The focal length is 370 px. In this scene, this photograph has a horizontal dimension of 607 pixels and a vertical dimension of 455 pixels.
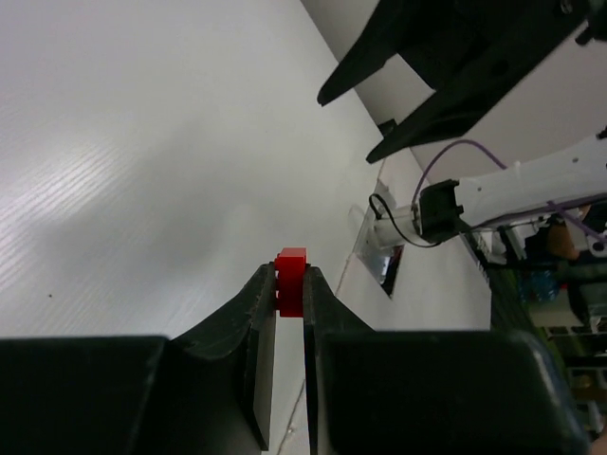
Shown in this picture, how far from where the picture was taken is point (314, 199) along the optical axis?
1.857ft

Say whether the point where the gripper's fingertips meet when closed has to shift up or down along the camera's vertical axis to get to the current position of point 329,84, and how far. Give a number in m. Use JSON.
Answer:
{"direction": "up", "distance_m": 0.104}

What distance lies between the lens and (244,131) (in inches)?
19.15

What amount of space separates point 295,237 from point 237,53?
267mm

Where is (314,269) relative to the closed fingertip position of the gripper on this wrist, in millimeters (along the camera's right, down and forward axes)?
(9, -3, -11)

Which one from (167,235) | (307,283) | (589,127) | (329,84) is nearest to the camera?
(307,283)

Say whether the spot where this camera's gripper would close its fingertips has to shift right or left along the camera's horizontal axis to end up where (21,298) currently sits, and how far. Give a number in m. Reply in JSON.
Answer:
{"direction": "left", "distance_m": 0.201}

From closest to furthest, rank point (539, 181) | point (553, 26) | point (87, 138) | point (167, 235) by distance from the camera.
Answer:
1. point (553, 26)
2. point (87, 138)
3. point (167, 235)
4. point (539, 181)

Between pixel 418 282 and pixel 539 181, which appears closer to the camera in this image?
pixel 539 181

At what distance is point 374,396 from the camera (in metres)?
0.030

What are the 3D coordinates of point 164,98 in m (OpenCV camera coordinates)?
(-0.156, -0.142, 0.404)

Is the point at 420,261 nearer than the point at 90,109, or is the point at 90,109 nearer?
the point at 90,109

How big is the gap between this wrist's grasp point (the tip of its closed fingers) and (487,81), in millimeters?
149

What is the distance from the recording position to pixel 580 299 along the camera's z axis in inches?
133.36

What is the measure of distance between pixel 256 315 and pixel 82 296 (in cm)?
26.8

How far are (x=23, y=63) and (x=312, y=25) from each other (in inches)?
20.62

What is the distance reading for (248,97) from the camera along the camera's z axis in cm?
50.9

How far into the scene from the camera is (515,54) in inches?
7.28

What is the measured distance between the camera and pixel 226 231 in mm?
424

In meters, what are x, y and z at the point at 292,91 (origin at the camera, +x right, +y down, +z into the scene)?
(-0.023, -0.218, 0.591)

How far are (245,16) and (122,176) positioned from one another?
1.117 feet

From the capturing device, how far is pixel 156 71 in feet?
1.326

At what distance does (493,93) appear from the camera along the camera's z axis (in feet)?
0.694

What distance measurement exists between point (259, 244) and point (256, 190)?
7.2cm

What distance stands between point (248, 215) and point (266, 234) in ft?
0.113

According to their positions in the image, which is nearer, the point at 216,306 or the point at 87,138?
the point at 87,138

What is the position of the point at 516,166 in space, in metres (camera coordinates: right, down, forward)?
(0.293, -0.086, 0.516)
